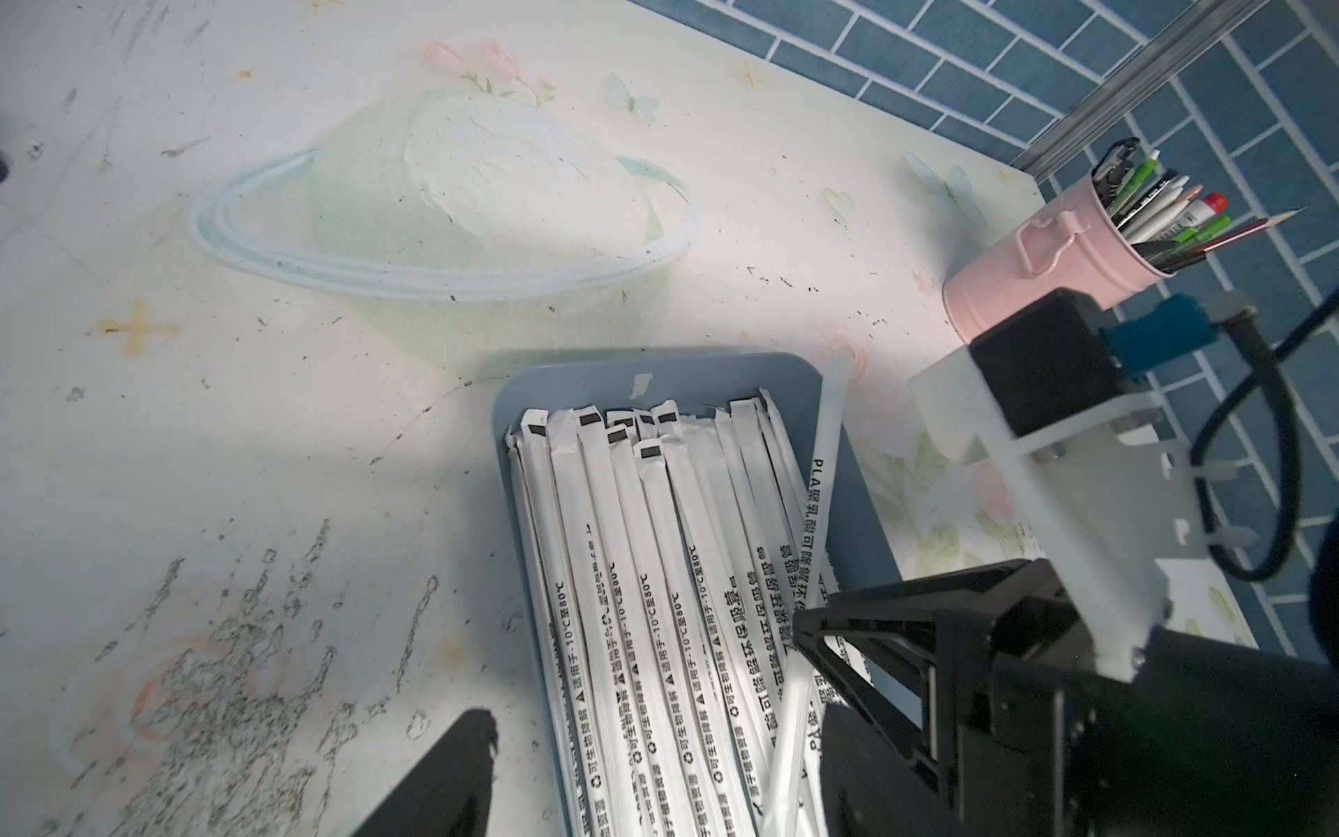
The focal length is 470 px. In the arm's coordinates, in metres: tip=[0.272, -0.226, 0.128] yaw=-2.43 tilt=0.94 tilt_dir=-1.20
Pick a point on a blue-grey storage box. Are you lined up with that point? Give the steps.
Blue-grey storage box: pixel (699, 379)
Going straight down, the gripper lands at: (540, 688)
Error right in the picture ≈ 0.067 m
Error up in the picture ≈ 0.138 m
Picture right, in the arm's axes = (cos(yaw), sin(yaw)) = (cos(-2.43), sin(-2.43)) = (-0.757, -0.653)
Picture up, in the arm's axes = (-sin(yaw), cos(yaw)) = (0.653, -0.757)
Move = error right × picture right + error up × picture up = 0.067 × (-0.757, -0.653) + 0.138 × (0.653, -0.757) = (0.039, -0.148) m
Goal = tip + move = (0.272, -0.226) + (0.039, -0.148) = (0.311, -0.374) m
Distance to move = √(0.039² + (-0.148)²) = 0.153 m
Lined up (within 0.02 m)? 0.153 ≥ 0.02, so no
